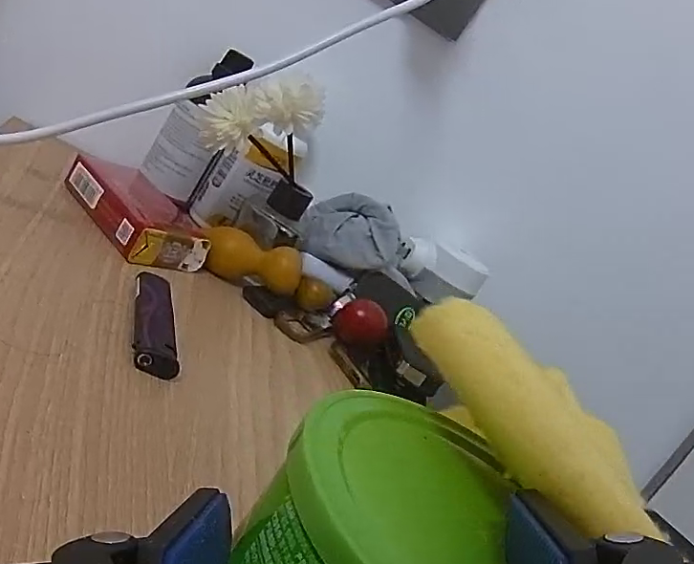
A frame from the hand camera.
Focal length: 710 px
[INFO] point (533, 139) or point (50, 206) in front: point (50, 206)
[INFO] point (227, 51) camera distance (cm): 46.4
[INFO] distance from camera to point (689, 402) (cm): 67.3
